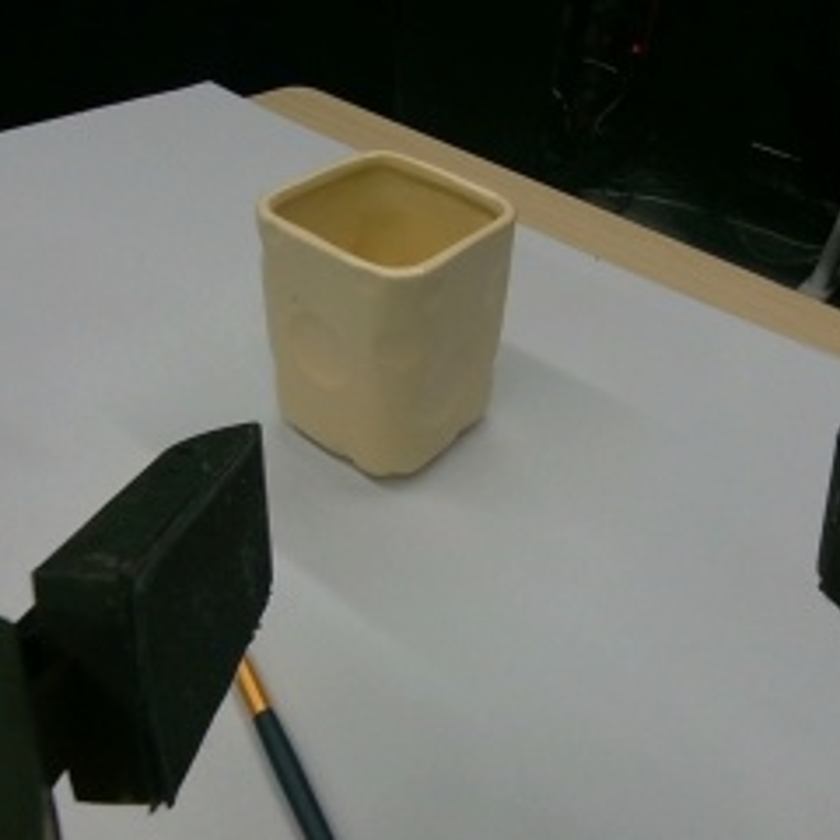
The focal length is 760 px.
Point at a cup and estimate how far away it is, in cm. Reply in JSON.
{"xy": [390, 236], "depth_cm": 34.7}
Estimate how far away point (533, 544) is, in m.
0.32
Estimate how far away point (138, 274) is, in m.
0.44
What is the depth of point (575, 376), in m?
0.40
